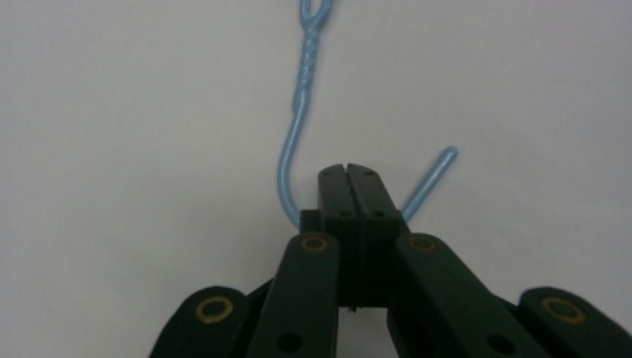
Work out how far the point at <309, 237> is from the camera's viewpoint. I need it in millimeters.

The camera is 70 millimeters from the point at <309, 237>.

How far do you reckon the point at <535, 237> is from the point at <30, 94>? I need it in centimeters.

Just about 20.6 centimeters.

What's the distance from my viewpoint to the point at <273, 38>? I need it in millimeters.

129 millimeters, roughly.

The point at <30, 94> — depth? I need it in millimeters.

Looks like 141 millimeters.

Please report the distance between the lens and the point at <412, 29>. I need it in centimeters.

The depth is 12.1 centimeters.

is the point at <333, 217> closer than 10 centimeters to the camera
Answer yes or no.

Yes.

